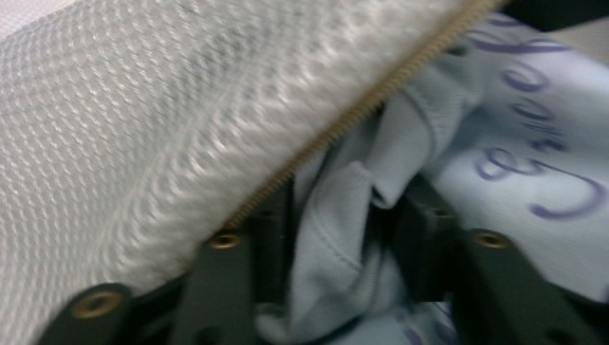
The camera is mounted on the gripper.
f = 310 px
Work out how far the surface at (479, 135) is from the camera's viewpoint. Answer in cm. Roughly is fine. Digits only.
10
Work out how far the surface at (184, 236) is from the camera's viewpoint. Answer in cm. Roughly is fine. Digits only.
7
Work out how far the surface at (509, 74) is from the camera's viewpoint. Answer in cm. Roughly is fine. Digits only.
9
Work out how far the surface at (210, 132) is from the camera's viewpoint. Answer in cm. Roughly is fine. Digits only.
7
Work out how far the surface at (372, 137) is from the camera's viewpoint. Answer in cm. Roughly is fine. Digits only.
9
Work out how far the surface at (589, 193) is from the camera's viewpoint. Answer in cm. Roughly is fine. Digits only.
9
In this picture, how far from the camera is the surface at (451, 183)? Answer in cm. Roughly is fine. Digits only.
9
